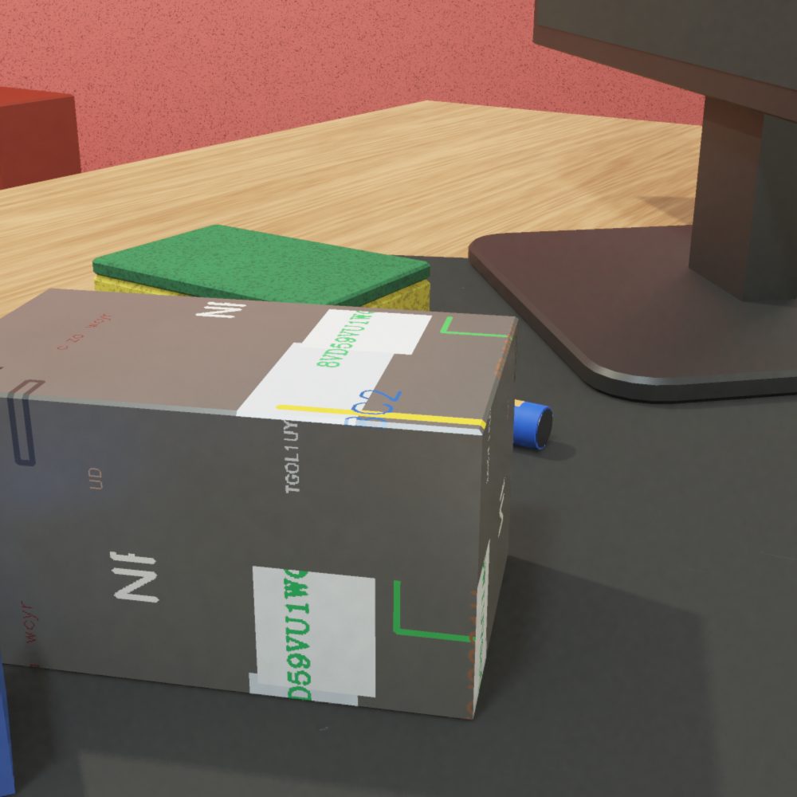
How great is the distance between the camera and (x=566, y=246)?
58.8 cm

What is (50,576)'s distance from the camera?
0.848ft

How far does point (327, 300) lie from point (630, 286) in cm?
17.5

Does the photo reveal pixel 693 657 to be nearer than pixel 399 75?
Yes

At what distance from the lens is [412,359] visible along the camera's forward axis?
0.866 feet

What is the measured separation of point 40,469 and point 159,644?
46 mm

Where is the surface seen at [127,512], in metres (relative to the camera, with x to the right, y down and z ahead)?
(-0.057, 0.024, 0.249)

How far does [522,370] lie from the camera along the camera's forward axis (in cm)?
45.2

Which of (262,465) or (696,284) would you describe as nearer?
(262,465)

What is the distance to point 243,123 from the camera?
2.890m

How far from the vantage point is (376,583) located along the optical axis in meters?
0.244

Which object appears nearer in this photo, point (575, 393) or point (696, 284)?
point (575, 393)

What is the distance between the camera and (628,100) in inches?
122.08

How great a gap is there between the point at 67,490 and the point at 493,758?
4.11 inches

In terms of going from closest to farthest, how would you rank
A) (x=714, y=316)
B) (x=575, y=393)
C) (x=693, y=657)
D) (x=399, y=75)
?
1. (x=693, y=657)
2. (x=575, y=393)
3. (x=714, y=316)
4. (x=399, y=75)

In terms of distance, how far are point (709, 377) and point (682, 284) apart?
0.381ft

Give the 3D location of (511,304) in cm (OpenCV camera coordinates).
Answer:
(5.0, -4.1, 52.3)

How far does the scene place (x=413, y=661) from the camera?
249 mm

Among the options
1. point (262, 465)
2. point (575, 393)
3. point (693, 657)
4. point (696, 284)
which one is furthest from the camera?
point (696, 284)

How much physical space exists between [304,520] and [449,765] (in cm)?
5.7

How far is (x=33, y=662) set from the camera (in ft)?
0.880

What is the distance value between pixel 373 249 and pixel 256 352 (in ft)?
1.197

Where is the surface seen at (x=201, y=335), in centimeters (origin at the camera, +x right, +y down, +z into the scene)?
(-4.7, -1.5, 27.9)
